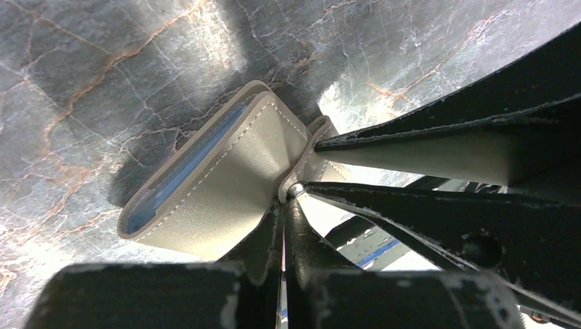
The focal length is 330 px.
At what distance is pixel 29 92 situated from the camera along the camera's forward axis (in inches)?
3.28

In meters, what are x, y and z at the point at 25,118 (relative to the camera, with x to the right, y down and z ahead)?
(-0.072, -0.012, 0.087)

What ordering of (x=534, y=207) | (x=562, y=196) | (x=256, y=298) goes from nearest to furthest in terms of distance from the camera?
(x=256, y=298) < (x=534, y=207) < (x=562, y=196)

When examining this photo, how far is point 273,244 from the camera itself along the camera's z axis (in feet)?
0.30

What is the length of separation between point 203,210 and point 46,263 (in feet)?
0.21

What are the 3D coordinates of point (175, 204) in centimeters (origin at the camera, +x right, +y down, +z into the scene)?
(-4.0, 1.4, 11.3)

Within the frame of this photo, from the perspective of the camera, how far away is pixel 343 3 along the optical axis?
115 mm

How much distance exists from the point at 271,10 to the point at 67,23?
56 mm

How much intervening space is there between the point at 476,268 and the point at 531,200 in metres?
0.02

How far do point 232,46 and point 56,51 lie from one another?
0.156ft

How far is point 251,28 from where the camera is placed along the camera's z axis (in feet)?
0.34

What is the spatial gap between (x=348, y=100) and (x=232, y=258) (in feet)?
0.32

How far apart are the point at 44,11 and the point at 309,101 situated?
9.1 centimetres

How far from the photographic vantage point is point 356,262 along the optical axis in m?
0.31

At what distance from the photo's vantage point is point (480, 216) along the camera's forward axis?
7.8 cm

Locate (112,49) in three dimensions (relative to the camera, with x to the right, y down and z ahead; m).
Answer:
(-0.048, -0.031, 0.087)

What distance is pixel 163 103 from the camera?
0.343 ft

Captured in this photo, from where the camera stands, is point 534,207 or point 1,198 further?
point 1,198

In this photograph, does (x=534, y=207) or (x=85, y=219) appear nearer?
(x=534, y=207)

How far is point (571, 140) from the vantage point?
0.259 feet

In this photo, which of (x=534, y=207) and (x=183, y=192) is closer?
(x=534, y=207)

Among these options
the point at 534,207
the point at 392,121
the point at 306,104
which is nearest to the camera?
the point at 534,207

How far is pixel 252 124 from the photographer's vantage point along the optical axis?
11.4 centimetres
